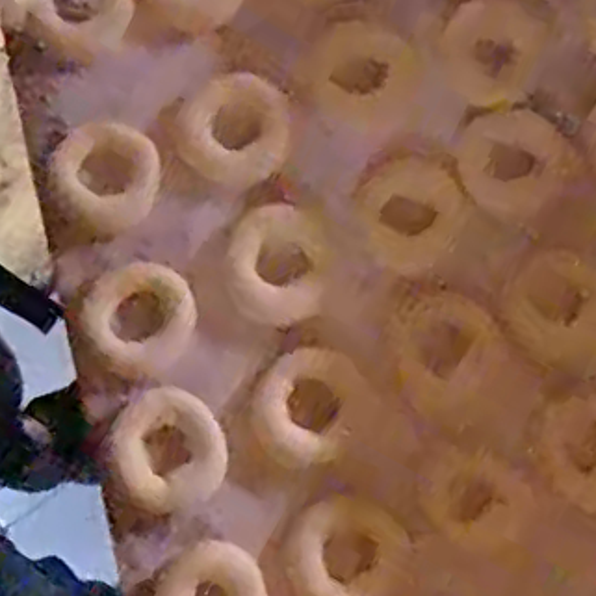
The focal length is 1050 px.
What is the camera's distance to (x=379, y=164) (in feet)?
2.096

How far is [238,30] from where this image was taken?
2.073ft

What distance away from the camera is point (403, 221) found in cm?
63.5

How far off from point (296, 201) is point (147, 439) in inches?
6.51

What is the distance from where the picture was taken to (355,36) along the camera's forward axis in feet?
2.100

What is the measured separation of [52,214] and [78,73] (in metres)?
0.084

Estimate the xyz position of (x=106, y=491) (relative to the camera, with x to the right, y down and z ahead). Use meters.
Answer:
(-0.109, 0.110, 0.596)

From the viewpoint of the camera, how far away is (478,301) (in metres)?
0.633

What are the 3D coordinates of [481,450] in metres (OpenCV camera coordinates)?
(0.108, 0.089, 0.627)

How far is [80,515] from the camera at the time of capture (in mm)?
592

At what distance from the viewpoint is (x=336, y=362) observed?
61.8 centimetres

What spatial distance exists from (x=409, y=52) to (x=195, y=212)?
16.2 cm

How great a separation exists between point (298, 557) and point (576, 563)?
0.552ft

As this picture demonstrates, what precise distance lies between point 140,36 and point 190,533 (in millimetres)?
292

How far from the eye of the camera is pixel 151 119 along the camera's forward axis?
0.620 meters

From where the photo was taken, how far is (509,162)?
64.3cm

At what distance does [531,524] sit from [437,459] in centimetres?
7.1

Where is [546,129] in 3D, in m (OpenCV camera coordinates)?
(0.148, -0.101, 0.644)
